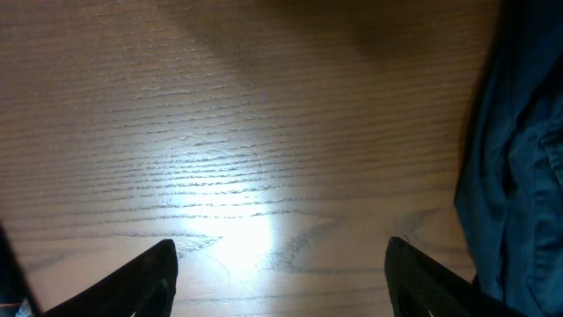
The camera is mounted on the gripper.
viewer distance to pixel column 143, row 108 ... 17.2 cm.
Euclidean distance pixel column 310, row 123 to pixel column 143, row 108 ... 10.4 cm.
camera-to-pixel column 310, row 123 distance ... 18.5 cm.
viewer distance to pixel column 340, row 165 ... 19.8 cm.
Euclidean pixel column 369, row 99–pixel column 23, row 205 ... 23.7 cm.
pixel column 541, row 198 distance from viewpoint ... 19.0 cm.
